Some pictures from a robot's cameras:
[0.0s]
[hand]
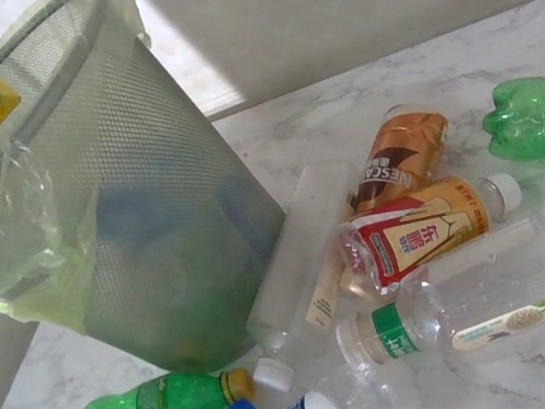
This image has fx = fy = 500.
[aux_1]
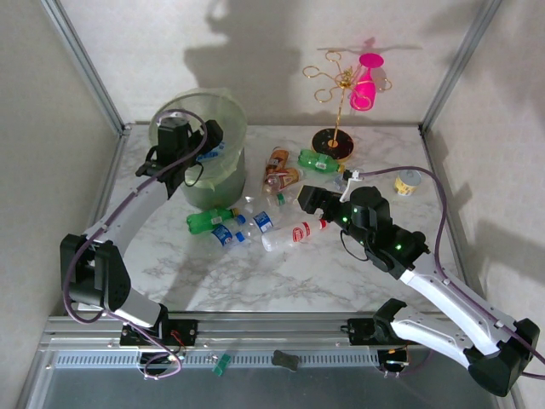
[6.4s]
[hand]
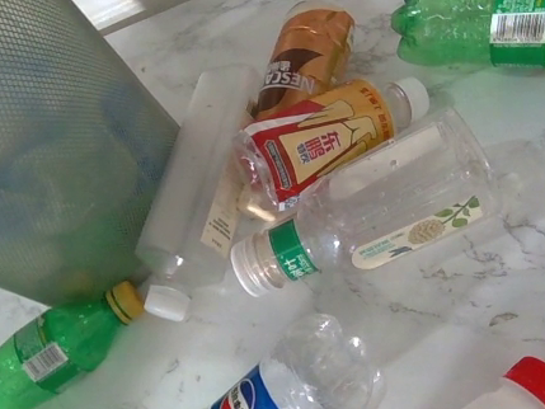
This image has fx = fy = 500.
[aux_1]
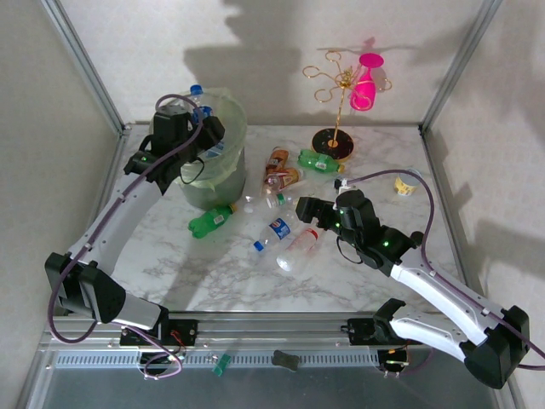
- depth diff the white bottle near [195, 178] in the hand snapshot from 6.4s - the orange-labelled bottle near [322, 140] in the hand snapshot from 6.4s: 6.1 cm
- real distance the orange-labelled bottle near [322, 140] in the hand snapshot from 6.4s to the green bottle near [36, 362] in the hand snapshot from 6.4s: 26.2 cm
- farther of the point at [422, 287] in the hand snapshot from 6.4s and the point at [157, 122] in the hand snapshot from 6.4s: the point at [157, 122] in the hand snapshot from 6.4s
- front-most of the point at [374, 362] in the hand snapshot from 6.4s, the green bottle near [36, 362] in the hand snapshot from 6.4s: the point at [374, 362] in the hand snapshot from 6.4s
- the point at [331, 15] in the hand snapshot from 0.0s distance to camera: 60.2 cm
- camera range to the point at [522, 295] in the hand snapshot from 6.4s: 28.0 cm
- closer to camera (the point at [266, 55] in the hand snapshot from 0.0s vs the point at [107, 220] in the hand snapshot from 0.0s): the point at [107, 220] in the hand snapshot from 0.0s
